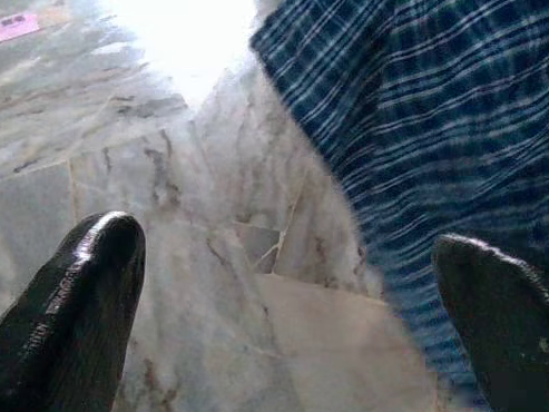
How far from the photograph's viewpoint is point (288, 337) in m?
0.775

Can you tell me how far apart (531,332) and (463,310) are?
0.83 inches

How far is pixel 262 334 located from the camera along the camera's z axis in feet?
2.554

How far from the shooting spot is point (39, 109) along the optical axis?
1144 millimetres

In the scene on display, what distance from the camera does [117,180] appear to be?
990 millimetres

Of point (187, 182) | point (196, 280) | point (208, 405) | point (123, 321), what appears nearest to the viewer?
point (123, 321)

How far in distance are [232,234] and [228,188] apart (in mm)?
117

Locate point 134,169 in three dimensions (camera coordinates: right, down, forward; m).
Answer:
(-0.314, -0.081, 1.006)

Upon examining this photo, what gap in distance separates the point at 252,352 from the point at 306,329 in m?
0.102

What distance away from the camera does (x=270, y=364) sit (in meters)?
0.748

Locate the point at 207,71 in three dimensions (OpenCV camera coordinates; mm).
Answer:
(-178, -360, 1210)

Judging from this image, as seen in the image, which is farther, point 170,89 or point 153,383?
point 170,89

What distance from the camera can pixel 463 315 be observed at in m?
0.091

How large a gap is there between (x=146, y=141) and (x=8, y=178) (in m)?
0.318

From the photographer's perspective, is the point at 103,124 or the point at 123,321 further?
the point at 103,124

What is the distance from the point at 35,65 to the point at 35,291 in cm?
141.4

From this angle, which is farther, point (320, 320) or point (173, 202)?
point (173, 202)

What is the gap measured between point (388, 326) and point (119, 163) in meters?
0.672

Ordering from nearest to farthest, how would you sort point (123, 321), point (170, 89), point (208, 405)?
point (123, 321) < point (208, 405) < point (170, 89)

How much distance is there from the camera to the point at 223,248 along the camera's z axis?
2.887ft

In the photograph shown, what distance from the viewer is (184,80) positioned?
3.908ft

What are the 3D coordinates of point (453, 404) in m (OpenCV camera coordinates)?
(0.280, 0.311, 0.705)

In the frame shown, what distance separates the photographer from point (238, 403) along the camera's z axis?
71.2cm
